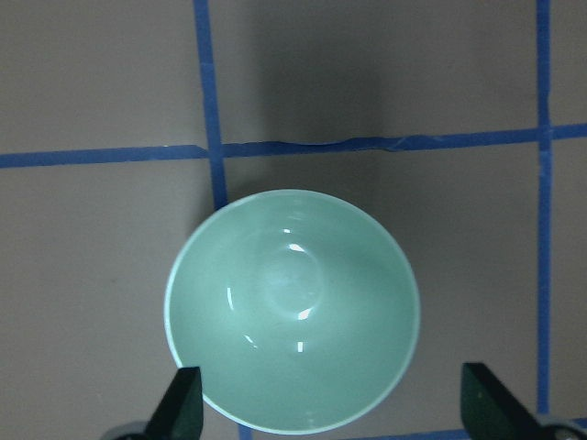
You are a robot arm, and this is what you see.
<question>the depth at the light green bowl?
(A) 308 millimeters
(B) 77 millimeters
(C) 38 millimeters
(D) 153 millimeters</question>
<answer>(A) 308 millimeters</answer>
